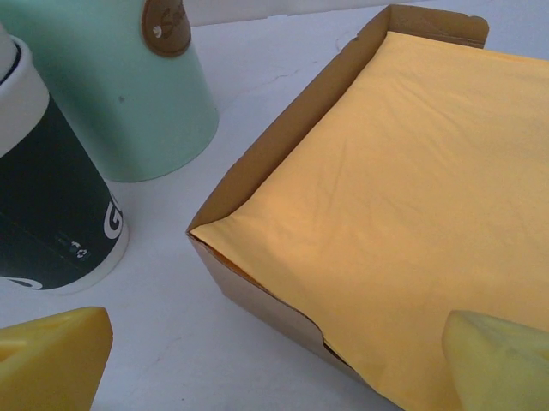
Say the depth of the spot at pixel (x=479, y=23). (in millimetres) 200
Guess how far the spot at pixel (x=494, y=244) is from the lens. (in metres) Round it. 0.13
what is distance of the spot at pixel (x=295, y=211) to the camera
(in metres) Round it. 0.15
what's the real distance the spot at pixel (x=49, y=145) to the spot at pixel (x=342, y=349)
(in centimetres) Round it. 14
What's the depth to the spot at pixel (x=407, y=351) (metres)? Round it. 0.11
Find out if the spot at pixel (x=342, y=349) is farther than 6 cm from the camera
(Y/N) Y
